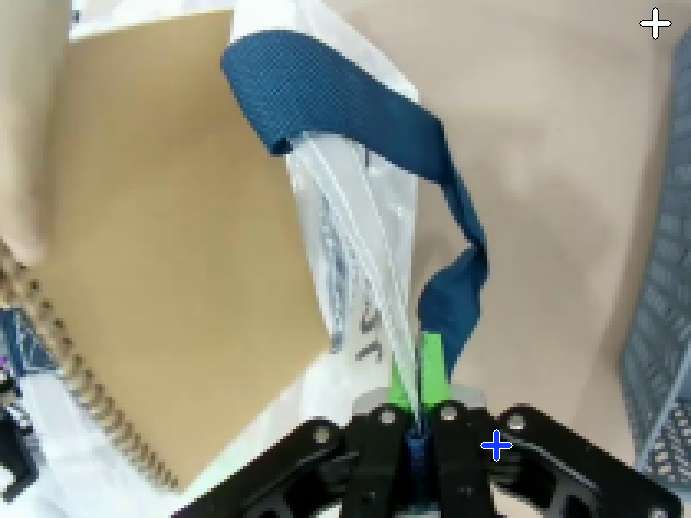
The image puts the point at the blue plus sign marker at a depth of 9.1 centimetres.
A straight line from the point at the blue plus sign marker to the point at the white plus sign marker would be 35.7 centimetres long.
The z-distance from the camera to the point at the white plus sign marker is 22.7 centimetres.
